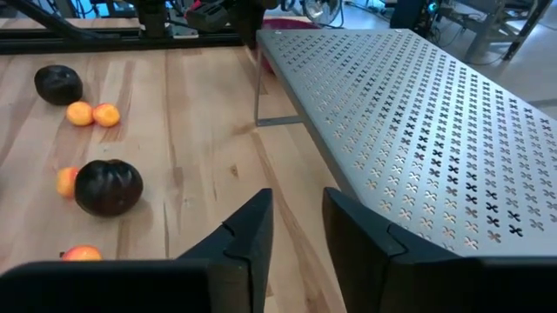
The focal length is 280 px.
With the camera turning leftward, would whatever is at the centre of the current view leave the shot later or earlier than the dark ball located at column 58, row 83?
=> Earlier.
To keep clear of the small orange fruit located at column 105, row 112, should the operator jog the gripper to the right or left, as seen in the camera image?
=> Right.
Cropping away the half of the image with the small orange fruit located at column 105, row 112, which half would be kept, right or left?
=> Right.
